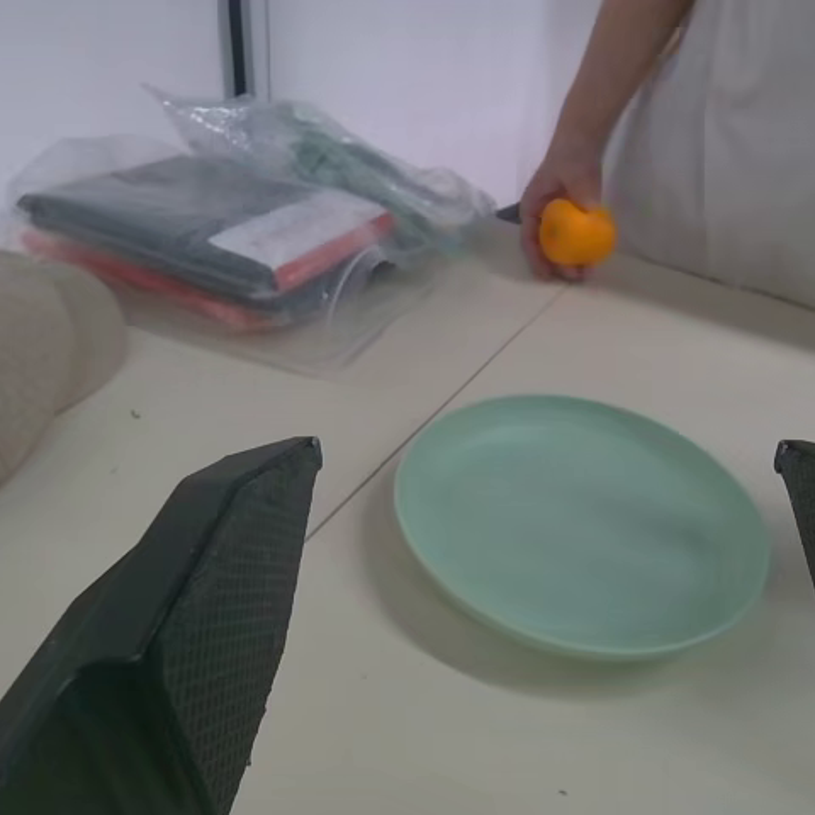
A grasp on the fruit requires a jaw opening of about 72 millimetres.
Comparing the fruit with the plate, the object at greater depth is the fruit.
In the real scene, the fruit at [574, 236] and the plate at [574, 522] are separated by 367 millimetres, point to point.
